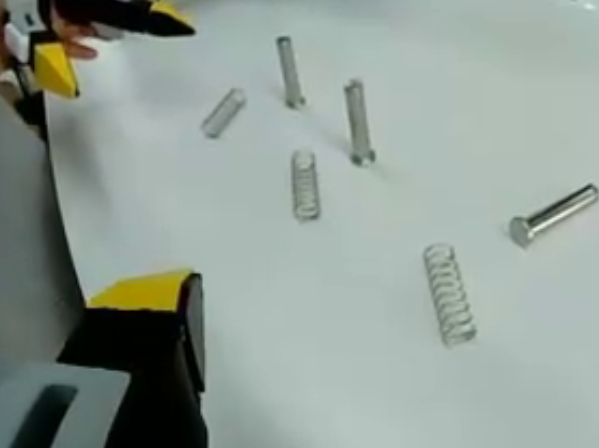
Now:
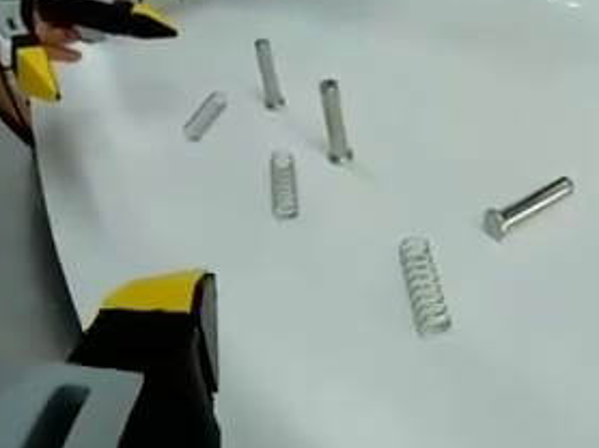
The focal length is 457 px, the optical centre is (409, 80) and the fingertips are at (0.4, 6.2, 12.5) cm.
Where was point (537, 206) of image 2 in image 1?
[563, 213]
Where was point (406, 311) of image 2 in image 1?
[430, 318]
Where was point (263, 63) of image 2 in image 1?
[285, 61]
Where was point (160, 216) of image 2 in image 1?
[175, 214]
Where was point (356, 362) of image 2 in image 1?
[378, 370]
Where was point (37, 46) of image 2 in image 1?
[55, 43]
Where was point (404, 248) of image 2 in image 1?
[428, 255]
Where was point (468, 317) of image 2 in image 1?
[492, 326]
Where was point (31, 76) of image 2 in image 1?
[49, 72]
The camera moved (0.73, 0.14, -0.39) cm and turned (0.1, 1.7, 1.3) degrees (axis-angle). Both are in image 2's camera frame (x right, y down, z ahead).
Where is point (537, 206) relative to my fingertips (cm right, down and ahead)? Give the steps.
Match in image 1: (563, 213)
Lens distortion: too large to triangulate
Estimated depth: about 25.0 cm
Right of the camera: about 7.4 cm
Down from the camera: about 7.3 cm
Offset = (right, down, depth) - fingertips = (7.4, 7.3, 25.0) - (0.4, 6.2, 12.5) = (7.0, 1.1, 12.5) cm
Is that point where the fingertips would close? no
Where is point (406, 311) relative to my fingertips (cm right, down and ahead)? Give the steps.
Match in image 1: (430, 318)
Lens distortion: too large to triangulate
Estimated depth: about 19.8 cm
Right of the camera: about -0.2 cm
Down from the camera: about 11.0 cm
Offset = (right, down, depth) - fingertips = (-0.2, 11.0, 19.8) - (0.4, 6.2, 12.5) = (-0.6, 4.8, 7.3) cm
Is that point where the fingertips would close? no
